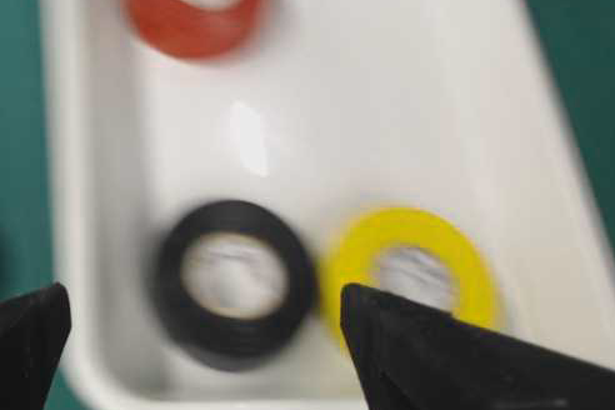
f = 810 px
[INFO] the black tape roll seen at x=210, y=333 width (centimeters): 6.4
[INFO] the black tape roll seen at x=210, y=333 distance from the yellow tape roll seen at x=390, y=229 (centimeters): 9.4
[INFO] the yellow tape roll seen at x=390, y=229 z distance from camera (centimeters): 35.0
